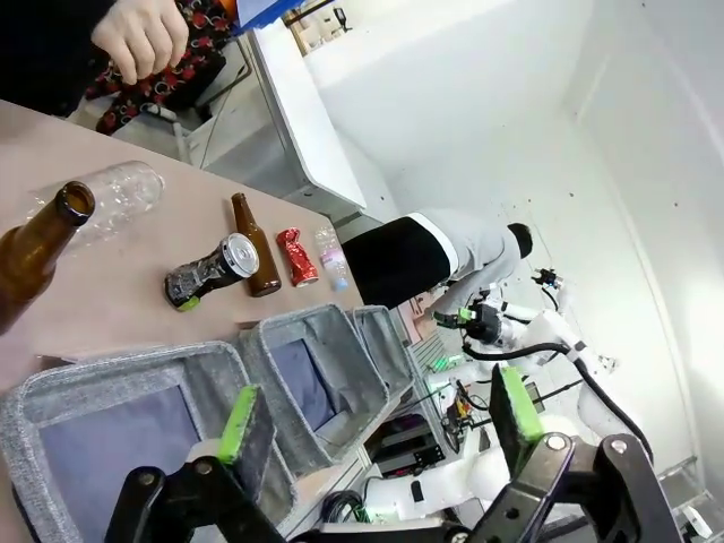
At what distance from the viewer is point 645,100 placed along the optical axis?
2323mm

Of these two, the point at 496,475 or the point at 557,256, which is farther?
the point at 557,256

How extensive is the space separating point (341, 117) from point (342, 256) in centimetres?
136.2

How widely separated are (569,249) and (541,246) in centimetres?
24.5

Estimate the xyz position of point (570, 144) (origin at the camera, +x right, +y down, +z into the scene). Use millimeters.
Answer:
(1764, -1143, 3102)

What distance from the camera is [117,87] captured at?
1204 mm

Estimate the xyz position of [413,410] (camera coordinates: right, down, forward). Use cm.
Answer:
(24.7, 68.1, 202.5)

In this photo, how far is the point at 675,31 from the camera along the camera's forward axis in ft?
5.717

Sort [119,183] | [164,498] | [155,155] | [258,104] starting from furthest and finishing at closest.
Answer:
1. [258,104]
2. [155,155]
3. [119,183]
4. [164,498]

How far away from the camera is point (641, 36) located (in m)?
2.048

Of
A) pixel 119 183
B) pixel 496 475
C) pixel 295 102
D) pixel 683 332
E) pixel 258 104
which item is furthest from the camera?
pixel 683 332

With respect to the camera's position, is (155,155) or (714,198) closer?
(155,155)

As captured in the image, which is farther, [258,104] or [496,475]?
[258,104]

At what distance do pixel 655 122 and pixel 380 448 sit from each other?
2.982 m

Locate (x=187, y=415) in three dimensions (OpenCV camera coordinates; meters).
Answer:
(-0.212, 0.165, 0.440)

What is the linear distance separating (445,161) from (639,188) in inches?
67.16

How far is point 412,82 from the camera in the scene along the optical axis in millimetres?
2165

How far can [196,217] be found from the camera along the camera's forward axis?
0.624 m

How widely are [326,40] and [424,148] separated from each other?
1.180 m

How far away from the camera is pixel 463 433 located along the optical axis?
2094 millimetres

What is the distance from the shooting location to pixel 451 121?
9.228 ft

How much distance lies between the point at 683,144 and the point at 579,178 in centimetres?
101.4

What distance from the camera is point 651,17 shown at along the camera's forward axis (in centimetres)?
185.9
